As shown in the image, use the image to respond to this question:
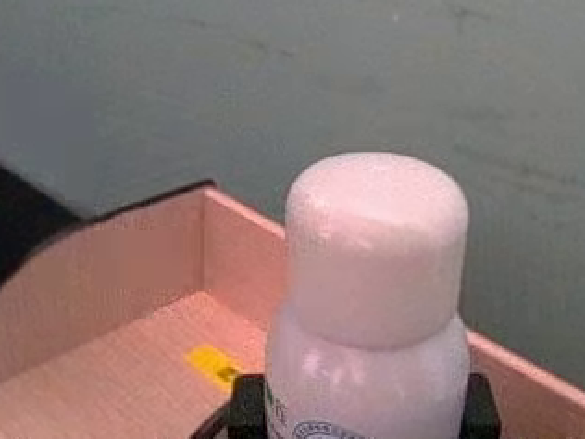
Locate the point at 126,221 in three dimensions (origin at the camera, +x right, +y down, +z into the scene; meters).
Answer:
(-0.068, 0.000, 0.306)

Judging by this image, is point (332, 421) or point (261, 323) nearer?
point (332, 421)

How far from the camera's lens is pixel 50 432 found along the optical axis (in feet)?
0.89

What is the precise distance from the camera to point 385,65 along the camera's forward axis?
13.40 inches

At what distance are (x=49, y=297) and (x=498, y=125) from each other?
19.9 centimetres

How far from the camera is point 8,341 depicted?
0.943 ft

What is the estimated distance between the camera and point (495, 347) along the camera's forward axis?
0.795 feet

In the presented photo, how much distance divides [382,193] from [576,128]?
19.4cm

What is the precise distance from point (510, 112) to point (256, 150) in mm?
163

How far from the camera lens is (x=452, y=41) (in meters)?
0.31

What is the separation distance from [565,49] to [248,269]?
0.527 feet

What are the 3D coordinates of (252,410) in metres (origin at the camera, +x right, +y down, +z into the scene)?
(-0.008, 0.039, 0.152)

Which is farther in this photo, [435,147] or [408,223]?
[435,147]

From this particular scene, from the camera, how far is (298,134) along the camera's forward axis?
395 mm

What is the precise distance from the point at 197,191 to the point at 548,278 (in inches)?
6.32

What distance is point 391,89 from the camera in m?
0.34

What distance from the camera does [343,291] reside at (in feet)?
0.41

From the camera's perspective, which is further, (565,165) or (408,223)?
(565,165)

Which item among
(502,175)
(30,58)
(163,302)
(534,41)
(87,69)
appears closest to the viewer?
(534,41)

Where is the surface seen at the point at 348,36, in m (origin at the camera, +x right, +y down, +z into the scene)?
(0.028, -0.089, 0.349)

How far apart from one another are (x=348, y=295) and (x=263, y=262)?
0.628 feet

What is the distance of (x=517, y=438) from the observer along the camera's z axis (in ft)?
0.79

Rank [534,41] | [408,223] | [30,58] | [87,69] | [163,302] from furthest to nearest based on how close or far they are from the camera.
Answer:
[30,58] > [87,69] > [163,302] > [534,41] > [408,223]
